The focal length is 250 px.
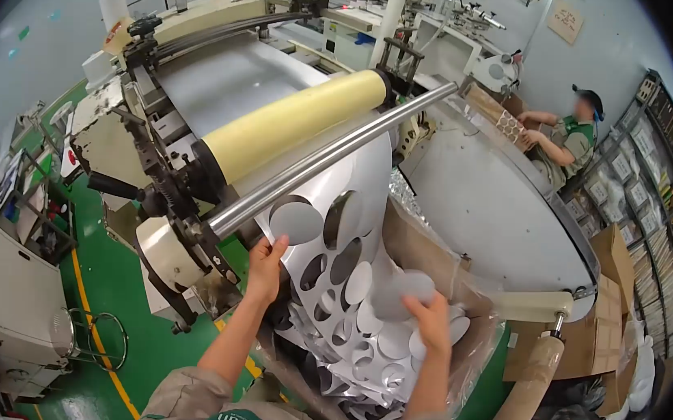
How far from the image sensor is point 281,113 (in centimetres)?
35.3

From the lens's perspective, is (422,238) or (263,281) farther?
(422,238)

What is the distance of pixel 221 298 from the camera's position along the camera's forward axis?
1.733 feet

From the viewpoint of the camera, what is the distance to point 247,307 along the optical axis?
0.33 m

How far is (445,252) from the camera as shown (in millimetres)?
665

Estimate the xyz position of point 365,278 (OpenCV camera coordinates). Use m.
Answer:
(0.086, 0.199, 0.707)

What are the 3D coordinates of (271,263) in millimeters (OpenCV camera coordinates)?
(-99, 82, 368)

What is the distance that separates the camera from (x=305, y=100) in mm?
371

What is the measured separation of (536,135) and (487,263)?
1.18m

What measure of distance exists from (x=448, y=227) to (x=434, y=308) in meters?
0.50

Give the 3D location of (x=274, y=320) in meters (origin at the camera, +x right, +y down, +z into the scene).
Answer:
(-0.243, 0.443, 0.910)

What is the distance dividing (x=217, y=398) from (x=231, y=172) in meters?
0.32

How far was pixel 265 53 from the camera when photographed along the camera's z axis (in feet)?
2.06

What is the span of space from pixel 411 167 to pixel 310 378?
2.553 feet

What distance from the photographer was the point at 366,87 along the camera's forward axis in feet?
1.43

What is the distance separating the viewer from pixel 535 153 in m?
1.40

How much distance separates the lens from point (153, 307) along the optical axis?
811 millimetres

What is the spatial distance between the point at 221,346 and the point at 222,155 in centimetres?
27.8

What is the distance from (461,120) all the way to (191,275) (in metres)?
0.71
